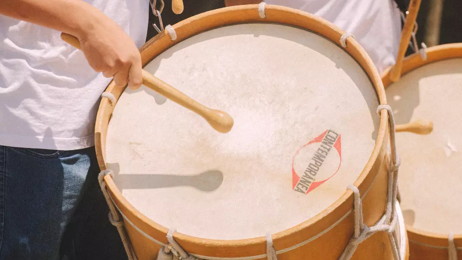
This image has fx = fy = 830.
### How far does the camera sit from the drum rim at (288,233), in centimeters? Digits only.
119.8

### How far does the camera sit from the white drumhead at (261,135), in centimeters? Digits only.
135.1

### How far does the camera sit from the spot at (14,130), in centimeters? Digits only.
130.5

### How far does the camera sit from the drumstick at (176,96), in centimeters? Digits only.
128.6

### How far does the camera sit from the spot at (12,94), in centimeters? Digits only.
130.3

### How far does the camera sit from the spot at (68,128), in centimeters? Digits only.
133.3

